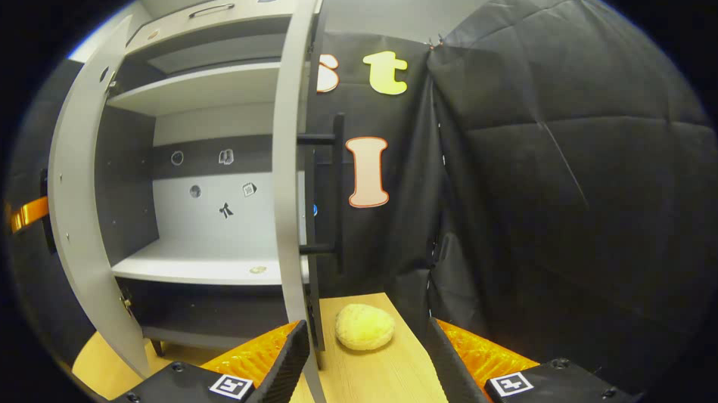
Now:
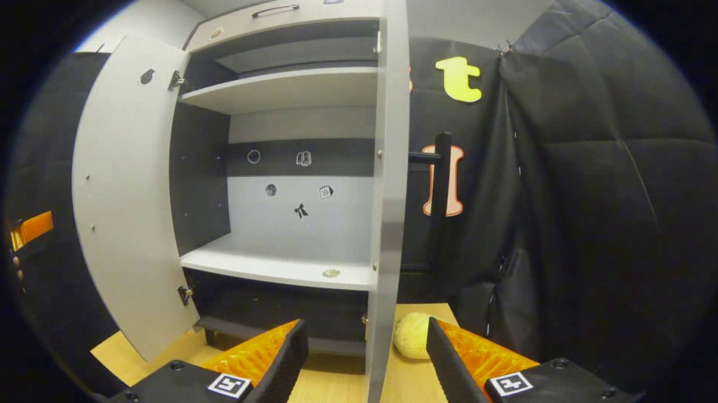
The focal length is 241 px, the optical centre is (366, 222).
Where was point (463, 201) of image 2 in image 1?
[388, 191]
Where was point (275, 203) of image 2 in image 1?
[200, 204]
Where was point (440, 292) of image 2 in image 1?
[375, 282]
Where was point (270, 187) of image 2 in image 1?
[194, 188]
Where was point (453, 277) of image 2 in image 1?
[386, 266]
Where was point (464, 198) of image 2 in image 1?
[390, 188]
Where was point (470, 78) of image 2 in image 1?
[396, 71]
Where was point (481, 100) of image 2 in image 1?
[406, 92]
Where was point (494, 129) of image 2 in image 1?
[418, 119]
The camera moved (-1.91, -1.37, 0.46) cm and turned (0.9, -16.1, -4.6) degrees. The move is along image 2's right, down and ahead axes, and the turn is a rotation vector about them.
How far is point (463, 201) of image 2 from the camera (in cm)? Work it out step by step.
In image 1: (388, 191)
Lens distortion: small
Without the rotation = (388, 191) rotated by (-0.9, 16.1, 4.6) degrees = (462, 198)
Parallax in y = 198 - 201 = -3 px, too small to triangulate
Depth: about 81.1 cm
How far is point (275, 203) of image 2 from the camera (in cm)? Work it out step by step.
In image 1: (200, 204)
Lens distortion: too large to triangulate
Depth: about 54.0 cm
